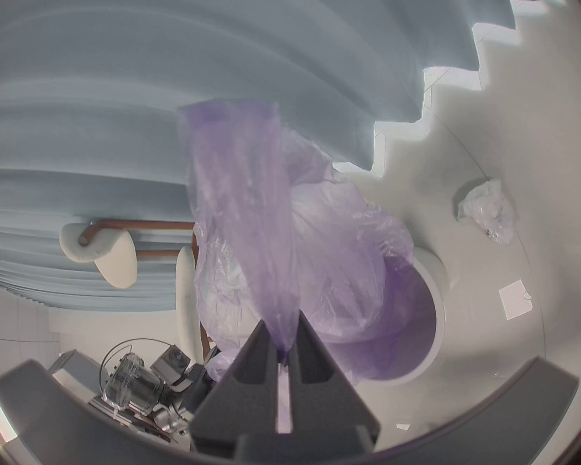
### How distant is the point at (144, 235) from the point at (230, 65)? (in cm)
about 66.8 cm

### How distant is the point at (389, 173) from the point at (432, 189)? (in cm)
about 12.2 cm

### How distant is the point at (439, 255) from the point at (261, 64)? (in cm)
about 51.9 cm

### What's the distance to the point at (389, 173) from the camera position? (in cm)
about 43.6 cm

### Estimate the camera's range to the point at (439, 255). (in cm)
about 34.4 cm

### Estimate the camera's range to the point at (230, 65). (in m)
about 0.205 m

